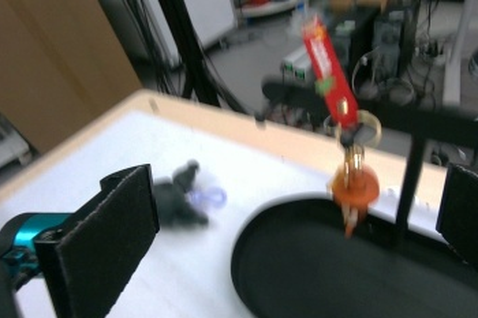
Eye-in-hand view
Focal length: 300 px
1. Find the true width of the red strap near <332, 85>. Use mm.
17 mm
